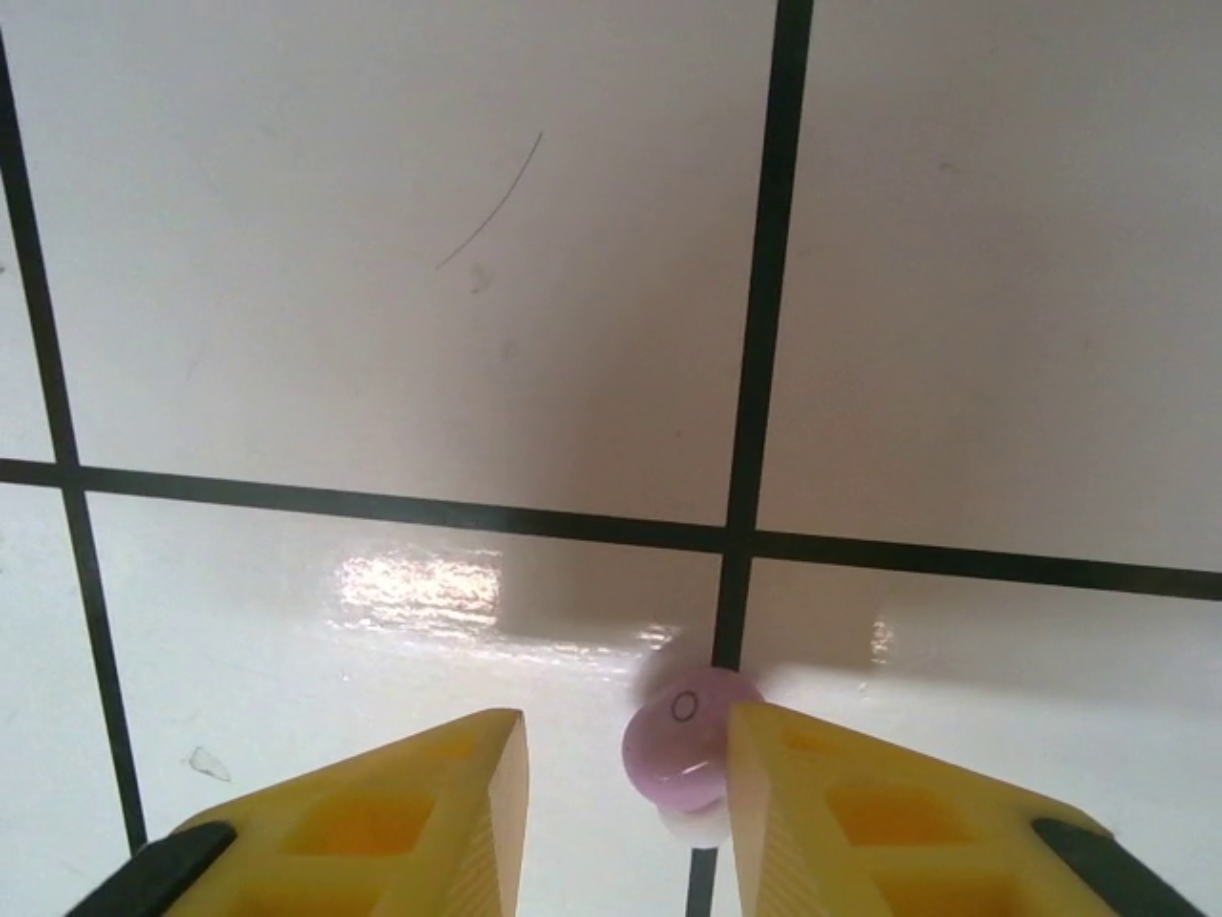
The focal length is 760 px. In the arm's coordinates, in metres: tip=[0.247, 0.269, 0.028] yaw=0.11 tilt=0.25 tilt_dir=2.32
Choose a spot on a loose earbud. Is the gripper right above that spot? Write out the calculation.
Loose earbud: at (682, 749)
Going straight down, the gripper lands at: (637, 700)
Error right in the picture ≈ 0.007 m
Error up in the picture ≈ -0.004 m
Picture right, in the arm's axes = (cos(yaw), sin(yaw)) = (cos(0.11), sin(0.11)) = (0.994, 0.110)
Picture up, in the arm's axes = (-sin(yaw), cos(yaw)) = (-0.110, 0.994)
Move = error right × picture right + error up × picture up = 0.007 × (0.994, 0.110) + (-0.004) × (-0.110, 0.994) = (0.007, -0.003) m
New position = tip + move = (0.247, 0.269) + (0.007, -0.003) = (0.254, 0.266) m
Distance to move = √(0.007² + (-0.003)²) = 0.008 m
Lined up (within 0.02 m)? 0.008 < 0.02, so yes
